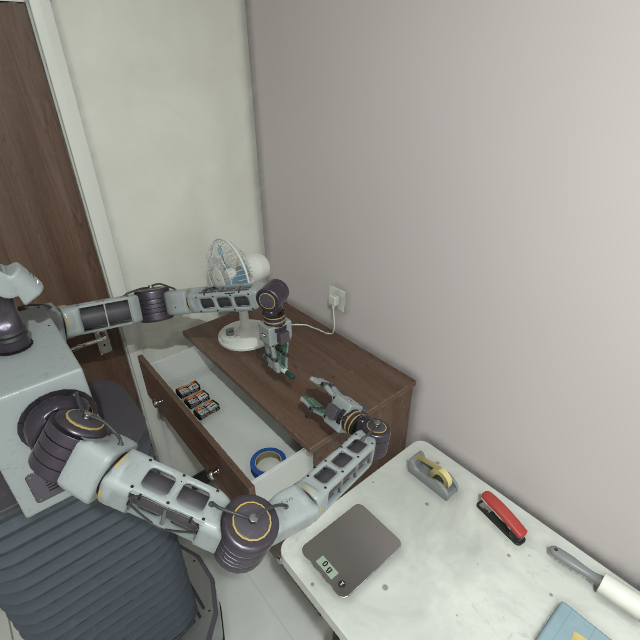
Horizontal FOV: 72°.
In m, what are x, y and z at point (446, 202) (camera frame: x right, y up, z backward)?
(0.325, 0.302, -1.121)

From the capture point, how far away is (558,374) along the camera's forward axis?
41.04 inches

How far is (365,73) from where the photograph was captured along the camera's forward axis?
1180mm

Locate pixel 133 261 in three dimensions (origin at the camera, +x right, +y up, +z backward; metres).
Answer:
(-0.665, 0.208, -1.552)

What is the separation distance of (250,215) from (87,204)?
0.614 metres

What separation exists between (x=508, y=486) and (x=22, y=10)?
1852mm

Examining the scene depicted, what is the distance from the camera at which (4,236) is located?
1.283m

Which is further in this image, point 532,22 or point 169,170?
point 169,170

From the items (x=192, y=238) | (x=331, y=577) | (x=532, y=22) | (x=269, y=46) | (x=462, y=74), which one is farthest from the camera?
(x=192, y=238)

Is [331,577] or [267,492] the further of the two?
[267,492]

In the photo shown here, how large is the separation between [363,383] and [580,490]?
0.647m

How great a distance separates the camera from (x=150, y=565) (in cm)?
119.5

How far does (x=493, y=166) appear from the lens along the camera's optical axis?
0.994m

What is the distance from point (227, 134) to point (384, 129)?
67.3 centimetres

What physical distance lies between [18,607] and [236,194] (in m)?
1.404

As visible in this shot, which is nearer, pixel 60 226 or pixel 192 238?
pixel 60 226

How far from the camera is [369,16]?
1.111 meters

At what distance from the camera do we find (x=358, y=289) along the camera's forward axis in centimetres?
150.8

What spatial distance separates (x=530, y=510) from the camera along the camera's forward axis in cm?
125.0

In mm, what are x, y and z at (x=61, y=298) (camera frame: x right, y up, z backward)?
(-861, 72, -1450)

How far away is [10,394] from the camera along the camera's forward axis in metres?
0.773

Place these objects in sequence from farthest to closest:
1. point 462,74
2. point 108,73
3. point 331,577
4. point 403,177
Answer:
1. point 108,73
2. point 403,177
3. point 331,577
4. point 462,74

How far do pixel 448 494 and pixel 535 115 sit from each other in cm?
100.1
